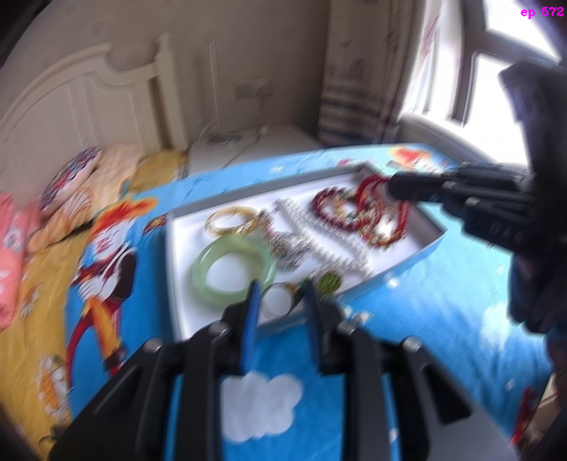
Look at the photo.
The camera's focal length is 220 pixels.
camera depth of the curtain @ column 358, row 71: 624 mm
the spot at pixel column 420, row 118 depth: 520 mm
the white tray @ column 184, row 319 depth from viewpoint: 168 mm
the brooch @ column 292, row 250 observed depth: 220 mm
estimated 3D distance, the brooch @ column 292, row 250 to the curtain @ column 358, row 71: 800 mm
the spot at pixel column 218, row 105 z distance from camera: 802 mm
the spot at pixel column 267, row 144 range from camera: 817 mm
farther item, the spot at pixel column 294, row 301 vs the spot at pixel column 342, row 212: the spot at pixel column 342, row 212
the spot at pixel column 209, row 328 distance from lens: 76 mm
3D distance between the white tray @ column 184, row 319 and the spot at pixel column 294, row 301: 110 mm
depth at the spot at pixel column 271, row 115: 977 mm
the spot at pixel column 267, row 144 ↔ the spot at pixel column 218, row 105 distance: 299 mm
